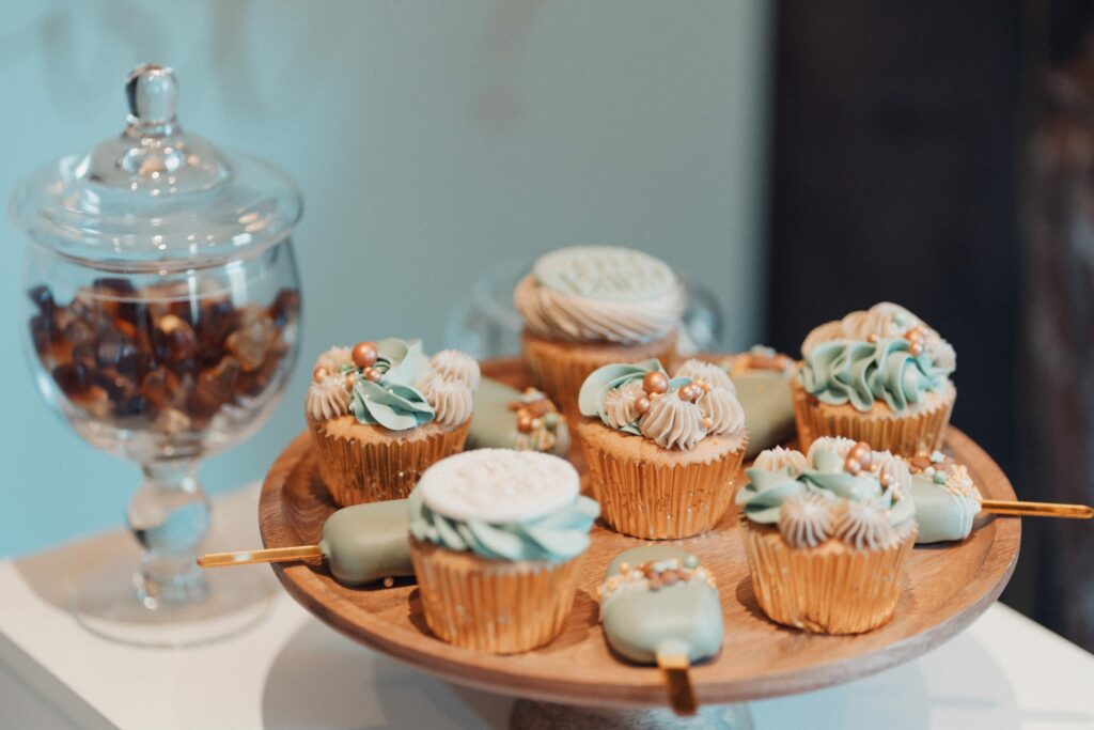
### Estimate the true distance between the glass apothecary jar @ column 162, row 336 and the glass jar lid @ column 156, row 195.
65 millimetres

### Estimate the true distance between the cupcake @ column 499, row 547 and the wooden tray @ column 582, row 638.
58 millimetres

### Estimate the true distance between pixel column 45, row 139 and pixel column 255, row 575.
305 millimetres

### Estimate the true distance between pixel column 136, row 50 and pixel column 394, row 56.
184 millimetres

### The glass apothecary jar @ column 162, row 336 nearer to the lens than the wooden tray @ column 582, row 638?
nope

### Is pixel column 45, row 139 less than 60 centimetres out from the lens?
nope

